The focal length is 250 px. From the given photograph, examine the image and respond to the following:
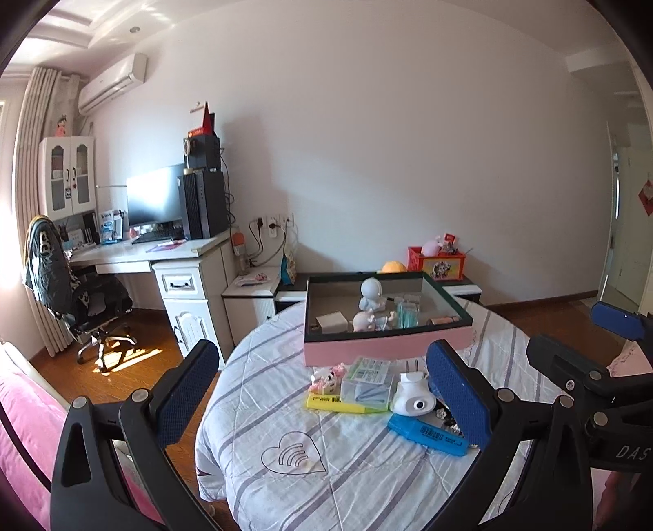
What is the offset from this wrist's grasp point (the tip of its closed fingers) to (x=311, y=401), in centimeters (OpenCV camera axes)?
(-1.1, 13.2, 15.5)

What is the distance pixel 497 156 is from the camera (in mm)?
1323

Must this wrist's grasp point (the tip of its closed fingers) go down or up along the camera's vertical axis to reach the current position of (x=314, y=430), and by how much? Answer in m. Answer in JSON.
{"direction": "down", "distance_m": 0.153}

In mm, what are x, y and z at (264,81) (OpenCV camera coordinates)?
(-358, -1199, 1255)

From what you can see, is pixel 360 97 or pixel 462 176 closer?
pixel 360 97

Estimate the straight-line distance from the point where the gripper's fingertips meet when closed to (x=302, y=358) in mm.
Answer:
276

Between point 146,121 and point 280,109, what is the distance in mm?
1084

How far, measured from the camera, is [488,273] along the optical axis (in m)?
1.584

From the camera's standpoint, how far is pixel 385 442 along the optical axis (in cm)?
22.5

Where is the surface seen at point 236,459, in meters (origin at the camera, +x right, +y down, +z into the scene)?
(-0.092, 0.210, 0.206)

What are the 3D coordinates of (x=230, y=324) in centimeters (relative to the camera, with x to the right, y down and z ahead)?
(-51.5, 31.8, 134.9)

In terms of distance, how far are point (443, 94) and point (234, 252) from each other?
1724mm

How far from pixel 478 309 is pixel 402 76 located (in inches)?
60.32

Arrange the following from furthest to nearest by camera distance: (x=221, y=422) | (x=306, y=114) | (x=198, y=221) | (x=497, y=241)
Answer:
(x=497, y=241)
(x=306, y=114)
(x=198, y=221)
(x=221, y=422)

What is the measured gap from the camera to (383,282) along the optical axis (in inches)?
22.44

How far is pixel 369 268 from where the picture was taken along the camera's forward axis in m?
1.604

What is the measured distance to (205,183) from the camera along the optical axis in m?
1.167

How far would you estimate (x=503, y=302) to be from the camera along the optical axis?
1.652 m

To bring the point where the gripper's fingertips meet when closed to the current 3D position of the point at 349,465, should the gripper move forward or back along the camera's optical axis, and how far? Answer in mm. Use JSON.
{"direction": "forward", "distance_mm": 70}

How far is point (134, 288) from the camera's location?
5.844 ft

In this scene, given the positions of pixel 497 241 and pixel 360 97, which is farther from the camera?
pixel 497 241

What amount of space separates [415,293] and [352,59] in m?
1.527

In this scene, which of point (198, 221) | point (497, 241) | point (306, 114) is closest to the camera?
point (198, 221)

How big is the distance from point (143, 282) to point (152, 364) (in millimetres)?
811

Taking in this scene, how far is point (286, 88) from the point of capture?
127.2 cm

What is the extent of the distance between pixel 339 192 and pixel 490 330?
124.1 centimetres

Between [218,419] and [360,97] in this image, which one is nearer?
[218,419]
